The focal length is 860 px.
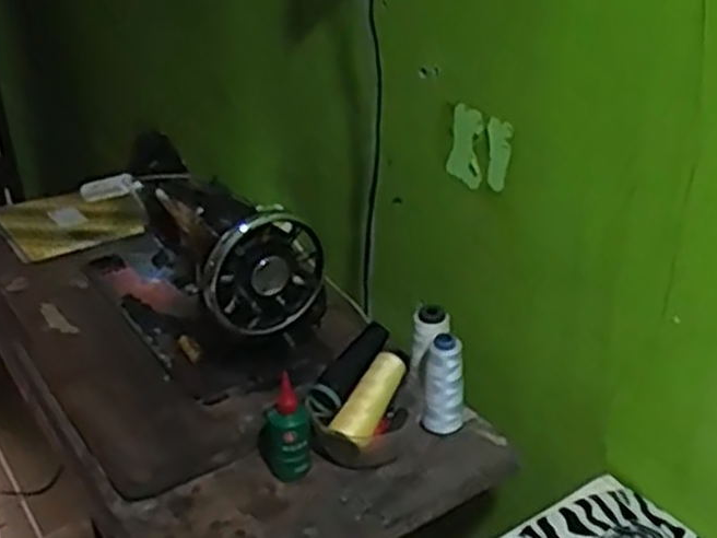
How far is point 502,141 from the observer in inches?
34.72

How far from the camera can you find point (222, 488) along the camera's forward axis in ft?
2.89

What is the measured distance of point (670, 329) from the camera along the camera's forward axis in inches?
30.16

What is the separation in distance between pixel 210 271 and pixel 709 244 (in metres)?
0.48

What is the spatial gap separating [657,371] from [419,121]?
38.9cm

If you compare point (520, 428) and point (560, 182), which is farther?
point (520, 428)

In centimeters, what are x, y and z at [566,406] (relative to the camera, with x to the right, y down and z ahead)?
(22.1, 14.6, 90.9)

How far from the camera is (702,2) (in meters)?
0.64

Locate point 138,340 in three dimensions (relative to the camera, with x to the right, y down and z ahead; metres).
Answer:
(-0.271, 0.088, 1.078)

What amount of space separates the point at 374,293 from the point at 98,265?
1.421ft

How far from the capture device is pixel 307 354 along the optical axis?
1047 millimetres

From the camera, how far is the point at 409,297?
109.2 centimetres

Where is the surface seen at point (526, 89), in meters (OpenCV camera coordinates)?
(0.164, -0.175, 0.836)

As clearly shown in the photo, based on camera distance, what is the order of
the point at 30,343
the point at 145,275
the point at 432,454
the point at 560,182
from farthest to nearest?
the point at 145,275 → the point at 30,343 → the point at 432,454 → the point at 560,182

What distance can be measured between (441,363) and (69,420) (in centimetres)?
43.3

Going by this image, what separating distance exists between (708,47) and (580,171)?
0.19 meters

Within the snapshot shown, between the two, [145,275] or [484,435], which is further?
[145,275]

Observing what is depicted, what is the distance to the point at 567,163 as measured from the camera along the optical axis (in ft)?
2.69

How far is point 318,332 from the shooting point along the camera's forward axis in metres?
1.06

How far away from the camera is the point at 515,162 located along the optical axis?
0.88 meters

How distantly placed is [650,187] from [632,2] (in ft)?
0.51

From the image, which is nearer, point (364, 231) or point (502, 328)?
point (502, 328)

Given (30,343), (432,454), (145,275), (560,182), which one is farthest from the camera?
(145,275)
